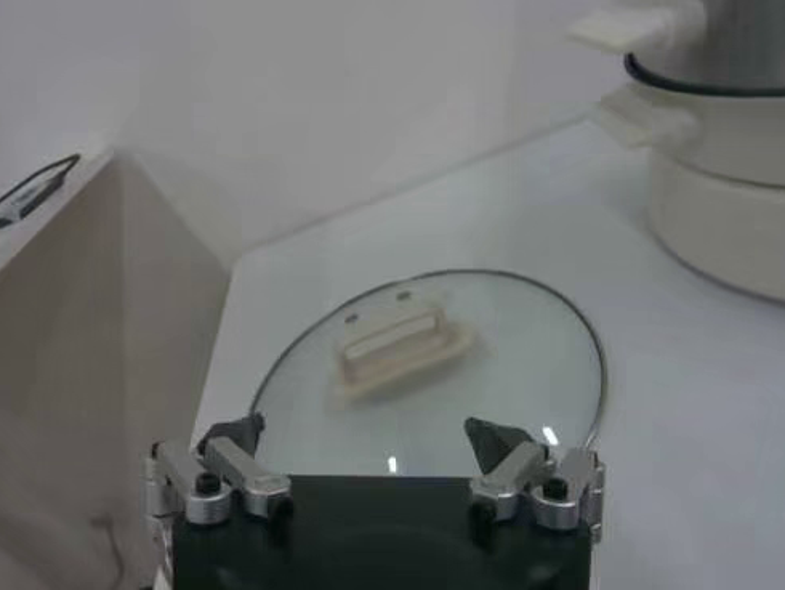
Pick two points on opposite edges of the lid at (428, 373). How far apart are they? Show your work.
Real size ~ 28.0 cm
Edge pixels: (269, 373), (604, 373)
Size in pixels = 604 - 269 = 335 px
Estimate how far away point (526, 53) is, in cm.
62.6
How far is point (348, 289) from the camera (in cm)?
56.4
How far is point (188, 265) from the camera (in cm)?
75.8
